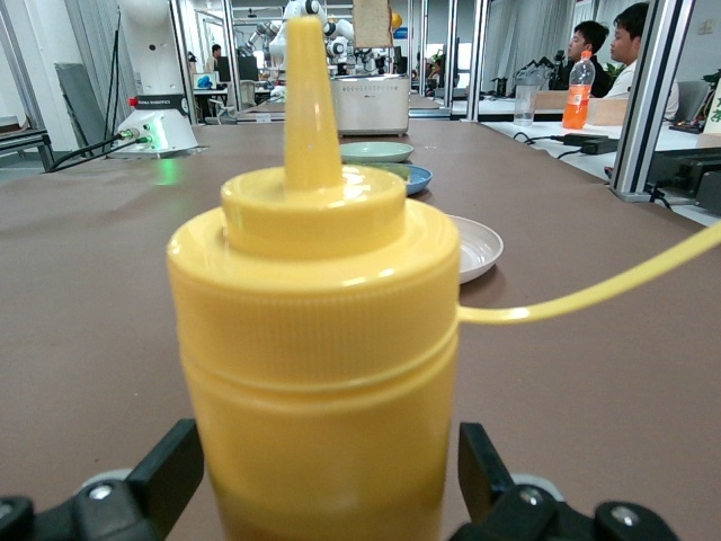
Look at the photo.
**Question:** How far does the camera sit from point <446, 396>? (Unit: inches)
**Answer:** about 4.3 in

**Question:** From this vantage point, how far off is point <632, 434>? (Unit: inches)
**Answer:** about 9.6 in

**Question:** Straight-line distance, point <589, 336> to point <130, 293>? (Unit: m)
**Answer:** about 0.413 m

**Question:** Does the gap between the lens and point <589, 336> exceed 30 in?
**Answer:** no

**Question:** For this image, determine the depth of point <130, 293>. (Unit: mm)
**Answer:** about 423 mm

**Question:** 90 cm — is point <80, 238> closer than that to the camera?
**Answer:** yes

